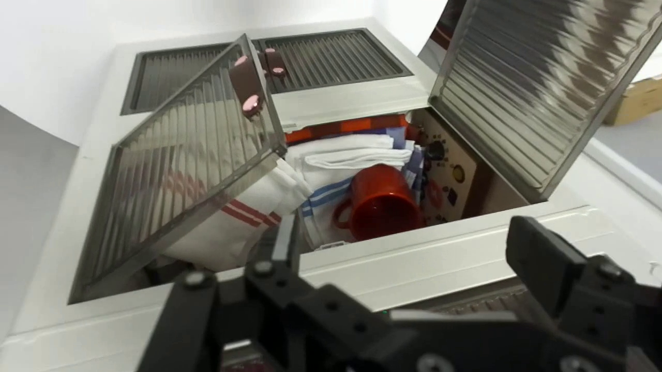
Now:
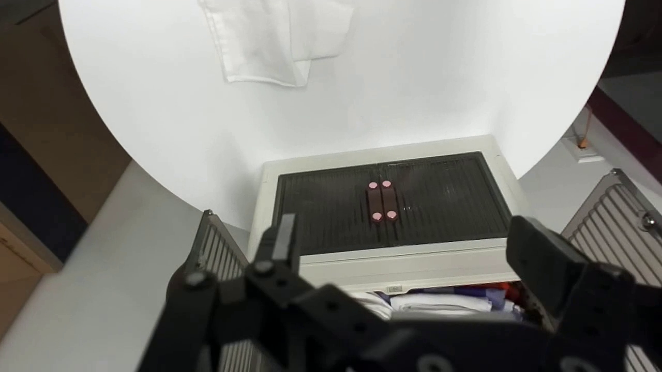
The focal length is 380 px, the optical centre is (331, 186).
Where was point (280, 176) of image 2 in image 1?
[139, 54]
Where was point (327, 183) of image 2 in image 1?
[197, 56]
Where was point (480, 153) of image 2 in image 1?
[365, 28]
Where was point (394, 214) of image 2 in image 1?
[281, 69]
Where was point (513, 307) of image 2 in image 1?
[414, 146]
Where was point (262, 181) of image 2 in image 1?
[112, 60]
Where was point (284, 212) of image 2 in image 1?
[142, 80]
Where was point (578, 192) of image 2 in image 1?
hidden
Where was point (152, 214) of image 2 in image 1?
out of view
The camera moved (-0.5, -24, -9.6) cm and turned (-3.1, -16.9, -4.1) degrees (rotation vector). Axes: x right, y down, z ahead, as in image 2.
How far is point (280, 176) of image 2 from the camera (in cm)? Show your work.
Match in image 1: (139, 54)
Lens distortion: small
With the camera's turn undone = (139, 54) rotated by (3.1, 16.9, 4.1) degrees = (272, 35)
Shift in y = 35 - 176 = -141 px
Pixels from centre = 35 - 186 = -151 px
Depth = (focal length · move down - pixels from centre · move ahead) / shift = (380 · (-24) - (-151) · (-9.6)) / (-141) = (-9120 - 1449.6) / (-141) = -10569.6 / (-141) = 75.0 cm
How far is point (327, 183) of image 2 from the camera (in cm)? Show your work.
Match in image 1: (197, 56)
Lens distortion: small
With the camera's turn undone = (197, 56) rotated by (3.1, 16.9, 4.1) degrees = (323, 35)
Shift in y = 35 - 183 = -148 px
Pixels from centre = 35 - 186 = -151 px
Depth = (focal length · move down - pixels from centre · move ahead) / shift = (380 · (-24) - (-151) · (-9.6)) / (-148) = (-9120 - 1449.6) / (-148) = -10569.6 / (-148) = 71.4 cm
